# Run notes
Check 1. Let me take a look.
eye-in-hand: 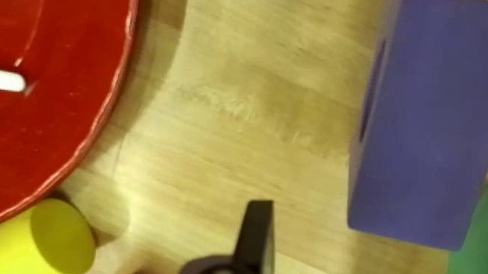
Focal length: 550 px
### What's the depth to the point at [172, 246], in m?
~0.270 meters

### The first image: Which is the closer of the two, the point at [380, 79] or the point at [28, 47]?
the point at [380, 79]

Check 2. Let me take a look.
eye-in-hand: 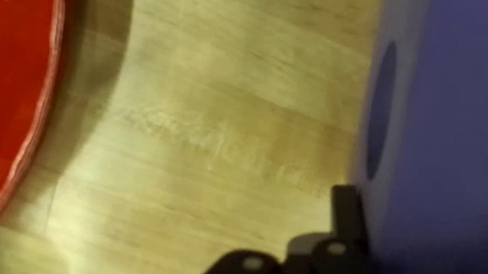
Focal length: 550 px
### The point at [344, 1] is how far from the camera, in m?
~0.175 meters

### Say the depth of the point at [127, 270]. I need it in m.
~0.208 meters

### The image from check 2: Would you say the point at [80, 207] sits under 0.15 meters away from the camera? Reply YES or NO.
NO

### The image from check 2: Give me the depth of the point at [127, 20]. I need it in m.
~0.187 meters

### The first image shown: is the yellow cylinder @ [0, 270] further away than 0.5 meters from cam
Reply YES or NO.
NO

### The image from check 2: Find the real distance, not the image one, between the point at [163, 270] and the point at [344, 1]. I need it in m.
~0.116 meters

